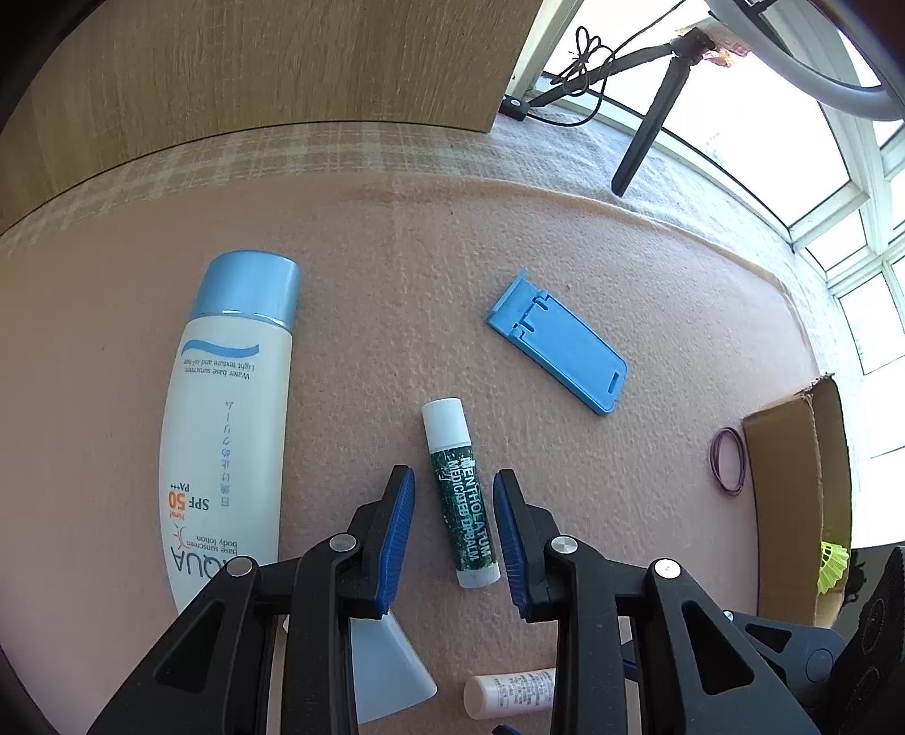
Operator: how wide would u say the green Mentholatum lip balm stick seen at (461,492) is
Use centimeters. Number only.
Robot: 1.4
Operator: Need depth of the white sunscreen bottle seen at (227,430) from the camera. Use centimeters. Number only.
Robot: 8.9
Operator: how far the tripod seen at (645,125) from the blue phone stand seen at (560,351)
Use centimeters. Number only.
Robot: 23.2
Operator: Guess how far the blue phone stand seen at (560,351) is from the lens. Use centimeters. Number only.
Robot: 15.8
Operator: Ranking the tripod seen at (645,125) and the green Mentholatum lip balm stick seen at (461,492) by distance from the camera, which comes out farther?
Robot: tripod
